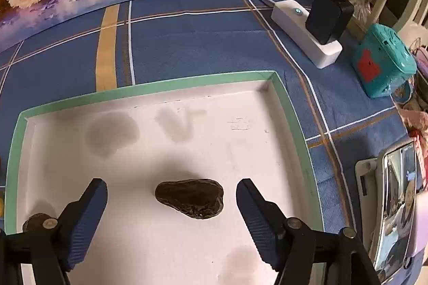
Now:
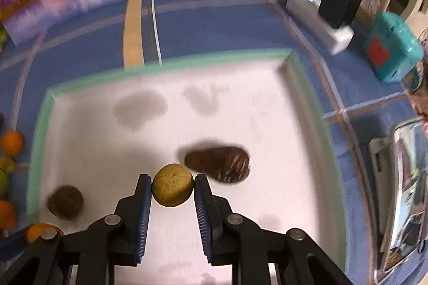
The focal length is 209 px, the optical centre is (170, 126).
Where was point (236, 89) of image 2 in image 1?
[212, 113]
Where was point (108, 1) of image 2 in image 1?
[85, 11]
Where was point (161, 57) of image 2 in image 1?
[134, 76]
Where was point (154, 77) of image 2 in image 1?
[126, 100]
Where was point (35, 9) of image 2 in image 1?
[12, 18]
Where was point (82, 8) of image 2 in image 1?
[58, 18]
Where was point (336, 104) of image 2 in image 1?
[322, 125]
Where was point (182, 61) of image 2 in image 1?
[154, 83]
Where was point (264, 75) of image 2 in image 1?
[244, 96]
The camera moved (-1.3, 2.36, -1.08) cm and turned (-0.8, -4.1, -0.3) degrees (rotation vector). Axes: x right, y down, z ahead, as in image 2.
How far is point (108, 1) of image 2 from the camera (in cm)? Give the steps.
In image 1: (85, 11)
Lens distortion: too large to triangulate
Depth by eye ~ 33.2 cm
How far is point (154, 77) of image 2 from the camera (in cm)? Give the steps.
In image 1: (126, 100)
Lens distortion: small
With the camera's turn undone = (126, 100) rotated by (0.8, 4.1, 0.3) degrees = (141, 97)
Disparity in y = 97 - 77 = 20 px
Pixels from centre = 97 - 126 = -29 px
Depth = (focal length * move down - pixels from centre * move ahead) / disparity = (209 * 2.36 - (-29) * (-1.08)) / 20 = (493.24 - 31.32) / 20 = 461.92 / 20 = 23.1 cm
